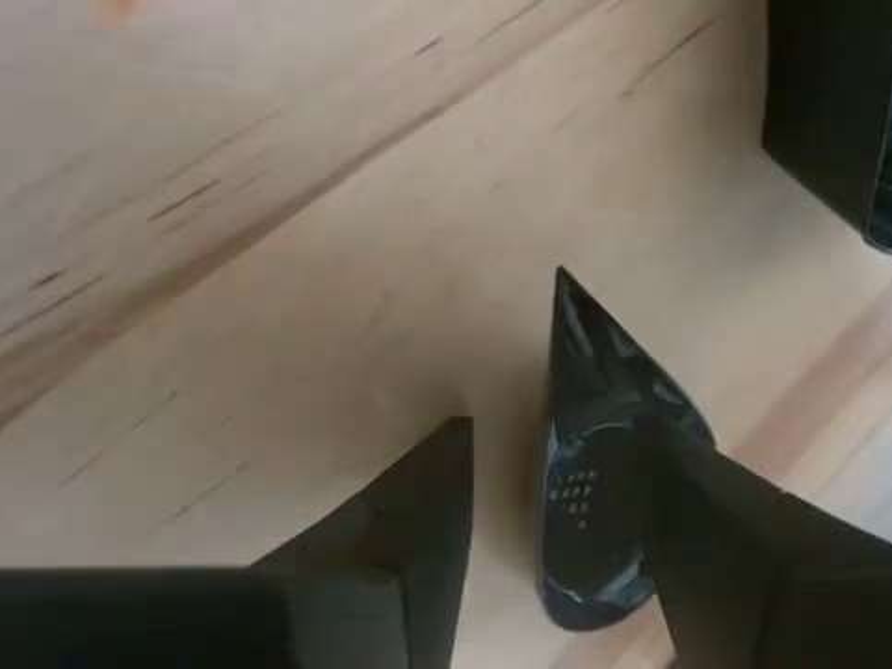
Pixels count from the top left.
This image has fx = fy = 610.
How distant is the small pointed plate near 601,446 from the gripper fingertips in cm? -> I'd put it at 1.1 cm.
